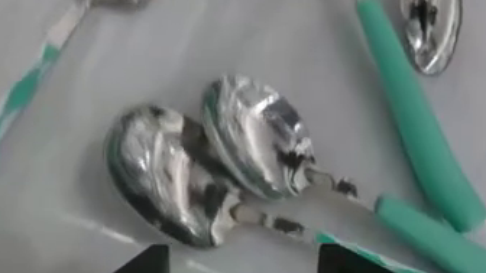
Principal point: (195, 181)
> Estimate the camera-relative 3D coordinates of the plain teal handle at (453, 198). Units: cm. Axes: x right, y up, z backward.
(10.9, -0.8, -19.8)
